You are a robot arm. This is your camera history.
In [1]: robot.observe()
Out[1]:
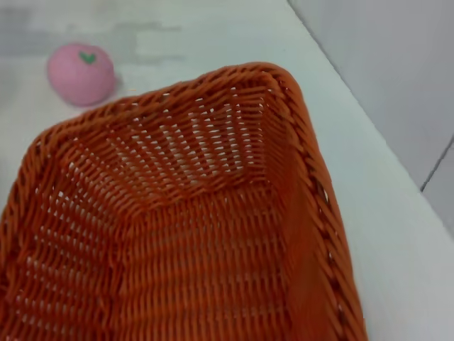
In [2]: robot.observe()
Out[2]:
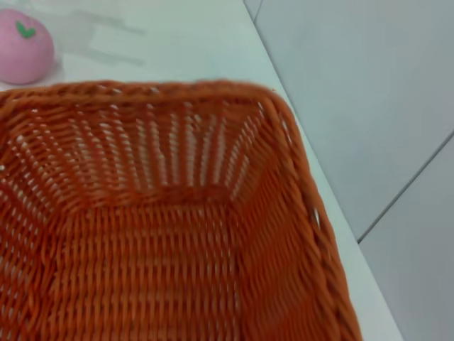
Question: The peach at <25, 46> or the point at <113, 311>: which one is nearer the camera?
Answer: The point at <113, 311>

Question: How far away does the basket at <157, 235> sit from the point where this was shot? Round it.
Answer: 35 centimetres

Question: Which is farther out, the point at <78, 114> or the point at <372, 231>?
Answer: The point at <372, 231>

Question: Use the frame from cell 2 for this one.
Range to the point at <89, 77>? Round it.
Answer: 46 centimetres

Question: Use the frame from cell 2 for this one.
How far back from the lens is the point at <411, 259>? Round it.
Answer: 34 centimetres

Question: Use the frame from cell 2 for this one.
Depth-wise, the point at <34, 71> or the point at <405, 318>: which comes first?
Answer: The point at <405, 318>

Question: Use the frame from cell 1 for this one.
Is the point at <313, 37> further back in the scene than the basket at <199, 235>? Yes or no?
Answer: Yes

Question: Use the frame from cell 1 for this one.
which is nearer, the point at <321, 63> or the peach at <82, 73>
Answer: The peach at <82, 73>

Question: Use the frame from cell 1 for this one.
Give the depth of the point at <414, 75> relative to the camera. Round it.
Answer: 40 centimetres

